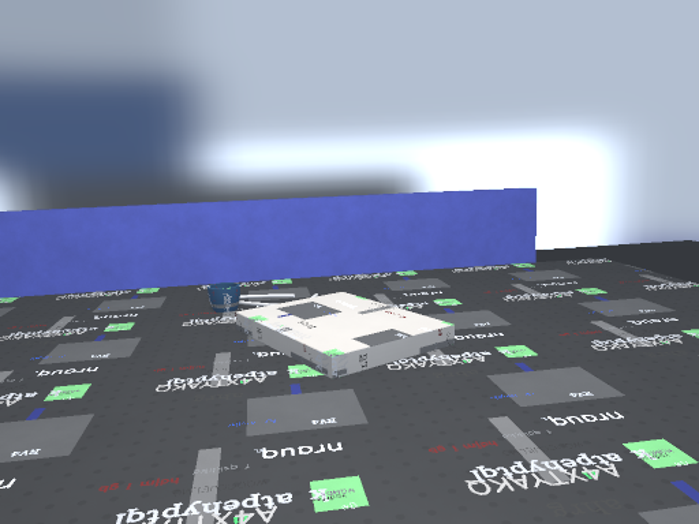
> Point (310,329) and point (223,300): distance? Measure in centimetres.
24.3 centimeters
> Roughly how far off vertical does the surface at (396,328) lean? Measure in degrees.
90°
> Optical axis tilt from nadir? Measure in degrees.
80°
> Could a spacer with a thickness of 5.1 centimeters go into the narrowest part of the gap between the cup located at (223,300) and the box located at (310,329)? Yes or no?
Yes
